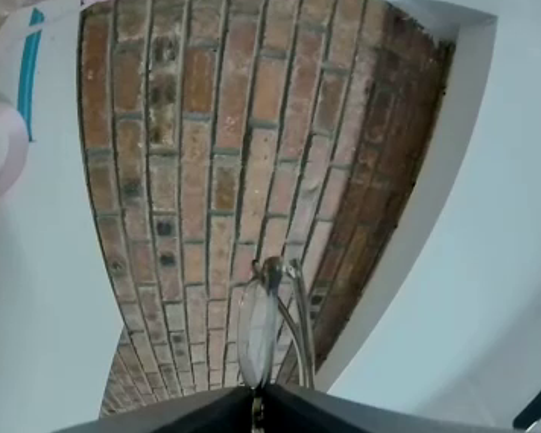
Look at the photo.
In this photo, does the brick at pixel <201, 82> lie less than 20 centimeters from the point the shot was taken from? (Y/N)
N
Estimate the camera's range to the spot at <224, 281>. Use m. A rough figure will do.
0.54 meters
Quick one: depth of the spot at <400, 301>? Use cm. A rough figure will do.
50 centimeters
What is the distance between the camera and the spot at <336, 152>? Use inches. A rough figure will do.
19 inches
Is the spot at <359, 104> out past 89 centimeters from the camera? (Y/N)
N
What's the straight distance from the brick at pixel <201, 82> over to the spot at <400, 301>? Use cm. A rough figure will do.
62 centimeters
